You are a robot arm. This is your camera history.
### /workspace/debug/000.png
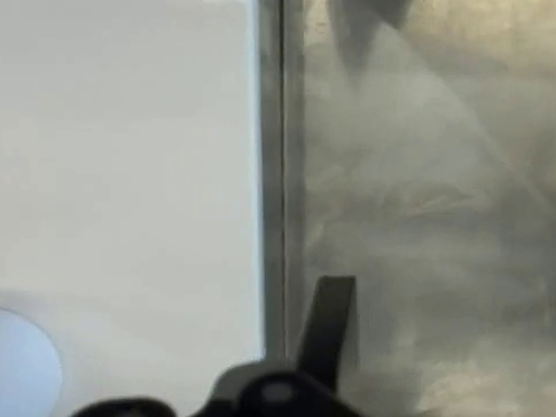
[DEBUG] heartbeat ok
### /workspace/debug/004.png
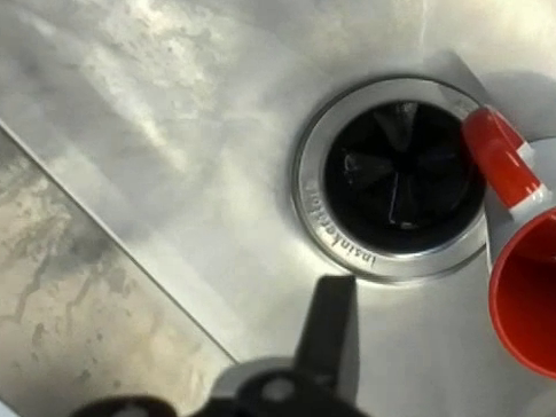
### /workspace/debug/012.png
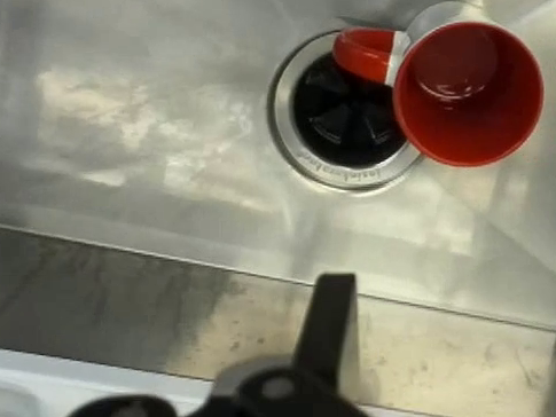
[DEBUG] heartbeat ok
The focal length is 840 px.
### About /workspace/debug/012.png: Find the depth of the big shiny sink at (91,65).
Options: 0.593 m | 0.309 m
0.593 m

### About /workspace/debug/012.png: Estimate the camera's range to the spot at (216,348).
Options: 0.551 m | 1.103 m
0.551 m

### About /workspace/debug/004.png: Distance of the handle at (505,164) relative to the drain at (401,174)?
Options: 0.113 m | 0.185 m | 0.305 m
0.113 m

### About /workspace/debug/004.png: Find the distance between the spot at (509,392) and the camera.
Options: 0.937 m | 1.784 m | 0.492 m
0.492 m

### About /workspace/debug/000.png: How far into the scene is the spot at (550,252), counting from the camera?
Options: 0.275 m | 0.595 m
0.595 m

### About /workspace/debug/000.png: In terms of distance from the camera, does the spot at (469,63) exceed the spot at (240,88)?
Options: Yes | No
Yes

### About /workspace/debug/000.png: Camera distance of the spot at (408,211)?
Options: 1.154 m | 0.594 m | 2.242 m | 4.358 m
0.594 m

